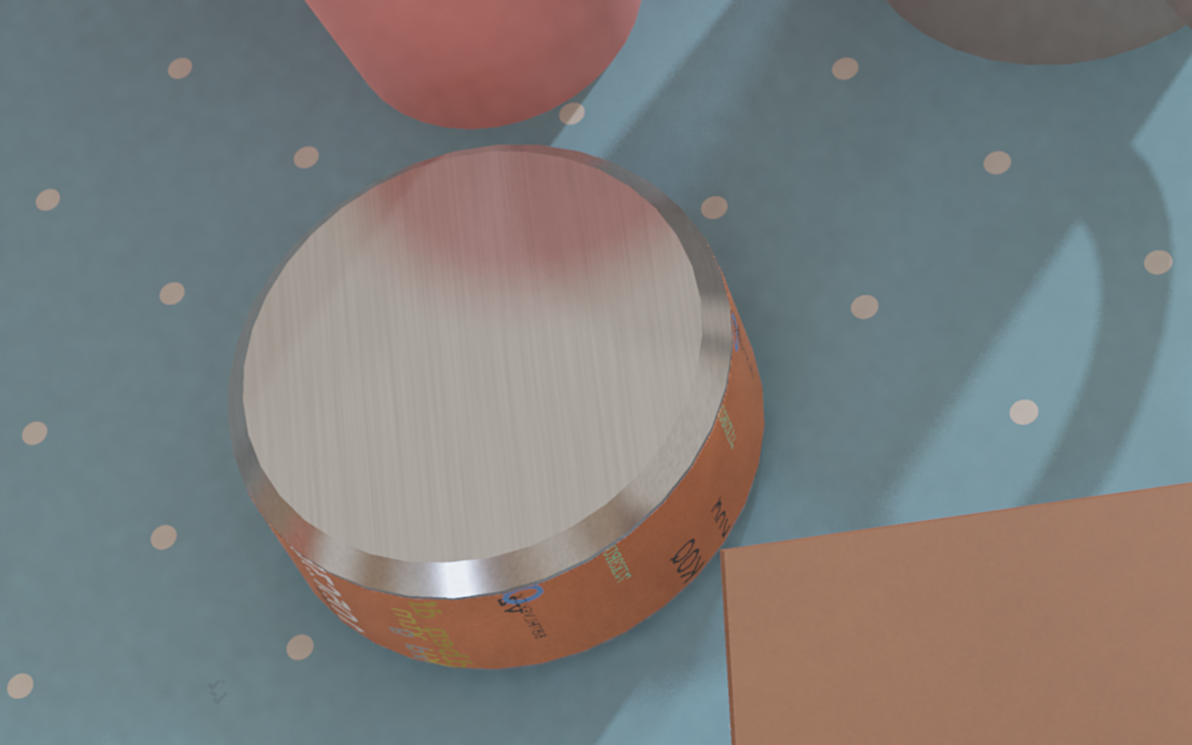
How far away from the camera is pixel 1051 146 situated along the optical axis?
24.44 inches

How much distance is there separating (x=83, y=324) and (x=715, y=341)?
133mm

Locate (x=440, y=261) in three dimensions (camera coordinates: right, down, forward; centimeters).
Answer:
(-2.6, -1.8, 59.6)

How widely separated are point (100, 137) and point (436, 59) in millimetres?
78

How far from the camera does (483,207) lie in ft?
1.966

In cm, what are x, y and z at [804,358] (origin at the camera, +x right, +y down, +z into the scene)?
(3.5, -0.2, 61.1)

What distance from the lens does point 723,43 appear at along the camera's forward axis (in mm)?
648

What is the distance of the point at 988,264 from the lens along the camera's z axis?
0.612 m

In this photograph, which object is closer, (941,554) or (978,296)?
(941,554)

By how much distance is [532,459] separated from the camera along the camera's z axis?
572mm

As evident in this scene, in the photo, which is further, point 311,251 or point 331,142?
point 331,142

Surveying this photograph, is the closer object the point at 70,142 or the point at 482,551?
the point at 482,551

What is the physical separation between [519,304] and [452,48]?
0.195ft

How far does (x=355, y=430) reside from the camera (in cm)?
58.3

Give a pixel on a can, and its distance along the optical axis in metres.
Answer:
[498, 407], 0.579 metres

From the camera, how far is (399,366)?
58.7 cm

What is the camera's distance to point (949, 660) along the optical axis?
52.3 centimetres

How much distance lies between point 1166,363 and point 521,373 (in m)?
0.106
